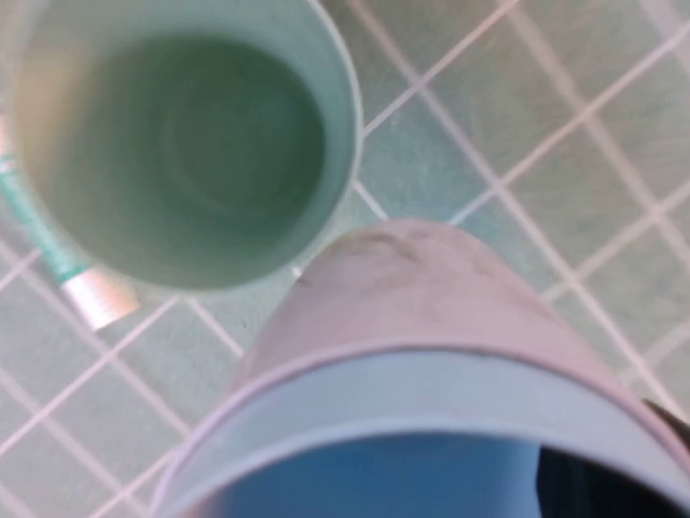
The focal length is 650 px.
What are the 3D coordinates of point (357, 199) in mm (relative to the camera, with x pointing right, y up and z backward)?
(8, 26, -246)

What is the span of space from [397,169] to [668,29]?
107 millimetres

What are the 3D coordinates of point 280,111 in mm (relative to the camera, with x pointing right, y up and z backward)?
(-20, 56, -231)

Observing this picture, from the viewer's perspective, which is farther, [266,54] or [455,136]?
[455,136]

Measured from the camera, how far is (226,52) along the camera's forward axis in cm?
21.4

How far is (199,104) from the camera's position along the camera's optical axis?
0.230m

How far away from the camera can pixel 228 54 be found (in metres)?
0.216

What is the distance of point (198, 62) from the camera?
0.215m

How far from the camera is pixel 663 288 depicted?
0.256 metres

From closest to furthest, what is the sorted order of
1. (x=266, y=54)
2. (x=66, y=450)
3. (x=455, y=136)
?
(x=266, y=54), (x=455, y=136), (x=66, y=450)

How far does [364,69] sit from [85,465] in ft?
0.632

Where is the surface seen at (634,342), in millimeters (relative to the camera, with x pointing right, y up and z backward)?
(118, -29, -260)

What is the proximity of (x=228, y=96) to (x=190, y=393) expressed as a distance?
0.385ft

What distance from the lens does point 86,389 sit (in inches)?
10.29

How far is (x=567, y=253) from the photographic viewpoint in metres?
0.252

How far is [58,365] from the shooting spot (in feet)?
0.850

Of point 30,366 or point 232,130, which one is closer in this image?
point 232,130

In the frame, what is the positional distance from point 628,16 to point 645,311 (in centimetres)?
11.1

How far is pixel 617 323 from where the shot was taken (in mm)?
259

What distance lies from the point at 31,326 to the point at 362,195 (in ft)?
0.453

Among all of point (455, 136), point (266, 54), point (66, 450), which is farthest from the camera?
point (66, 450)

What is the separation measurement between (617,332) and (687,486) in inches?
7.09
